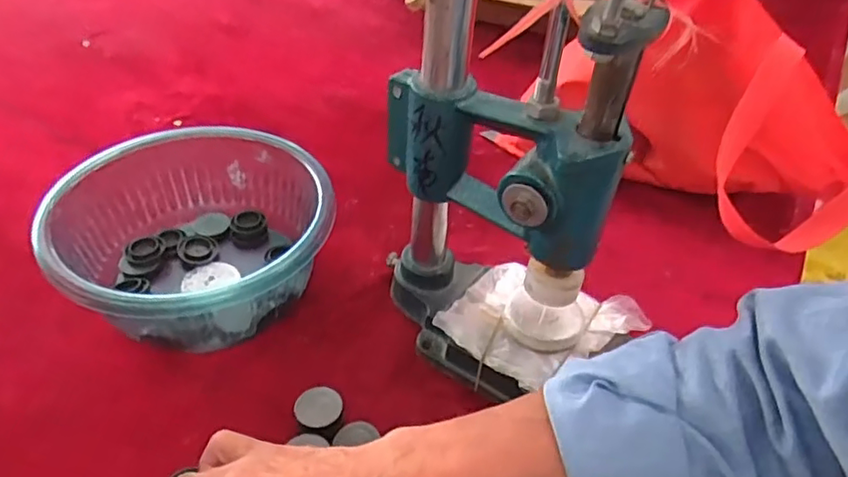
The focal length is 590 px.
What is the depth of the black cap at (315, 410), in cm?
41.0
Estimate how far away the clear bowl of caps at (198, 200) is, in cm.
48.2
